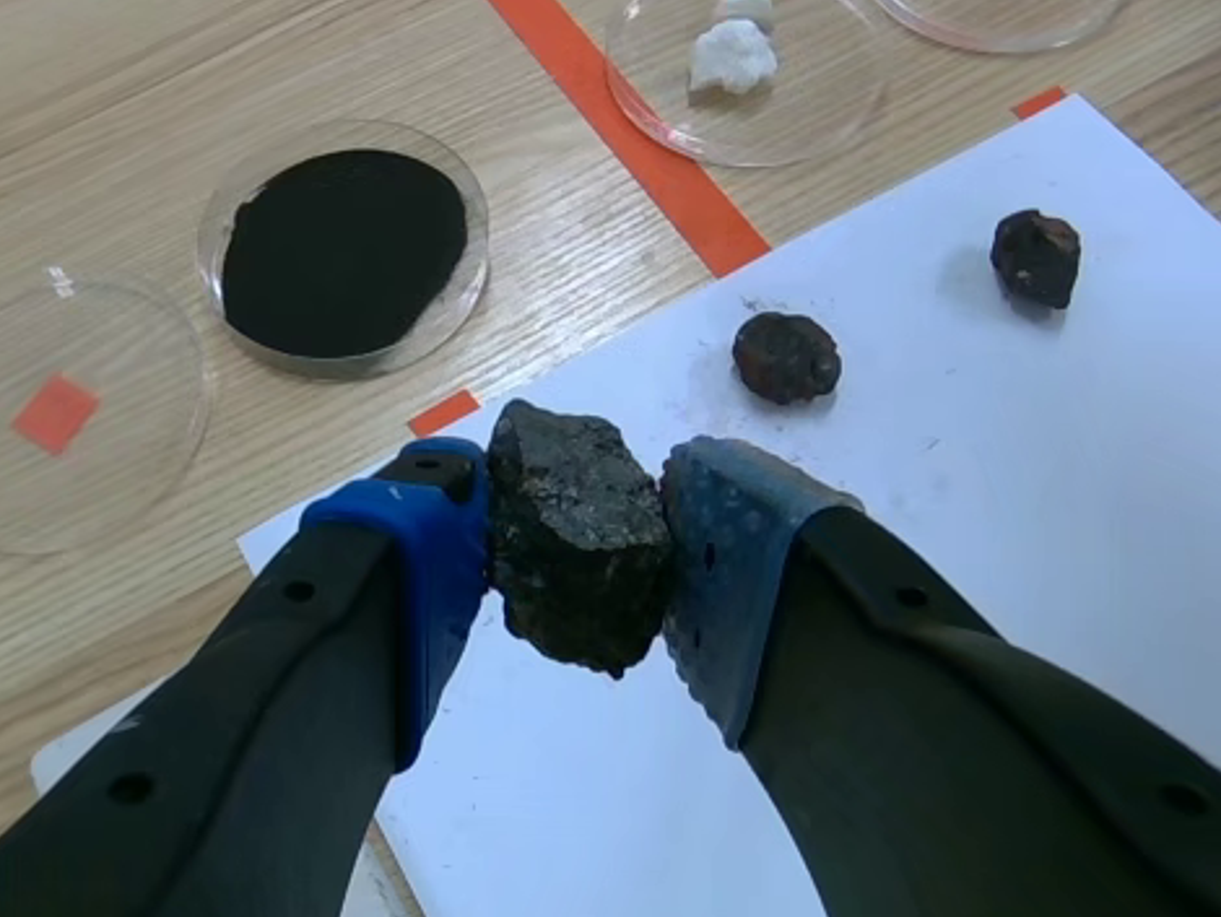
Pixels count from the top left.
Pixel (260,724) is 17.1 cm above the table.
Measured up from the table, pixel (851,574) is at 15.3 cm.
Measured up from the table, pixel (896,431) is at 0.0 cm.
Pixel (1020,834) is 16.8 cm above the table.
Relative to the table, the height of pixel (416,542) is 14.7 cm.
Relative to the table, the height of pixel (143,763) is 17.5 cm.
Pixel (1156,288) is 0.0 cm above the table.
